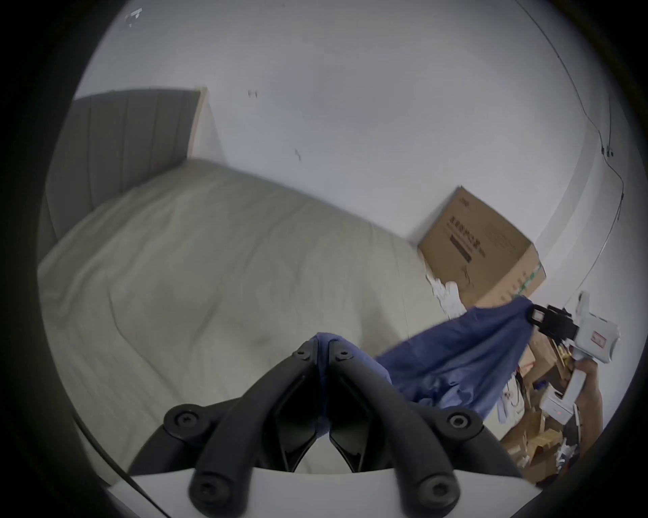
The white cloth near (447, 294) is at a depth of 30.1 inches.
